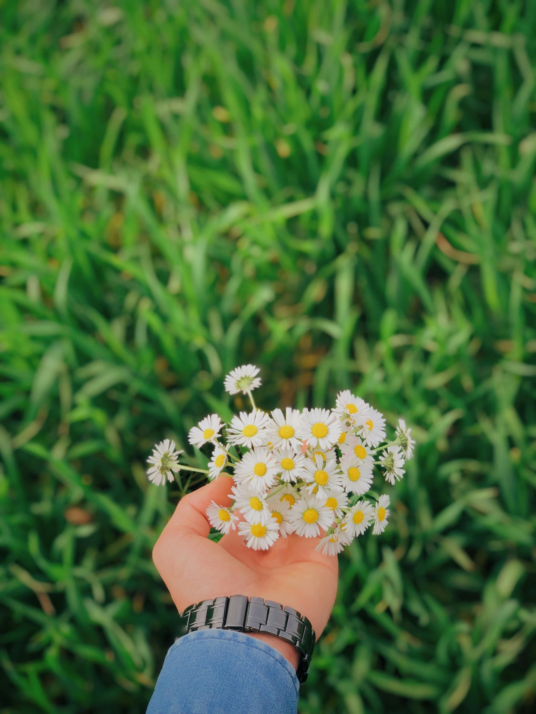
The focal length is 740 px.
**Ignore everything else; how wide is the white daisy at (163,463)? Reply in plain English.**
The white daisy at (163,463) measures 23 millimetres across.

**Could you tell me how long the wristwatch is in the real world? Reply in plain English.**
The overall length of the wristwatch works out to 62 millimetres.

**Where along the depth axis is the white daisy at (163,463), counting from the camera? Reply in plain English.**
The picture puts the white daisy at (163,463) at a depth of 361 millimetres.

